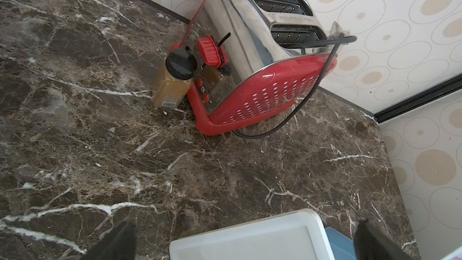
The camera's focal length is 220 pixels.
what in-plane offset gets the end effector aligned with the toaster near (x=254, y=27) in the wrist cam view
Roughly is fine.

Right: 1 in; up: 2 in

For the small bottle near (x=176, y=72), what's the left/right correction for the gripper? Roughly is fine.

Left: 4 in

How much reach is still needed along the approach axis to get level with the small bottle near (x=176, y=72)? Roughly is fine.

9 in

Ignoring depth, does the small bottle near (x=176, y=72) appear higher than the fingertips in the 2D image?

Yes

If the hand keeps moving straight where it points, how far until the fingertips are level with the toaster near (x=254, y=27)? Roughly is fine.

10 in

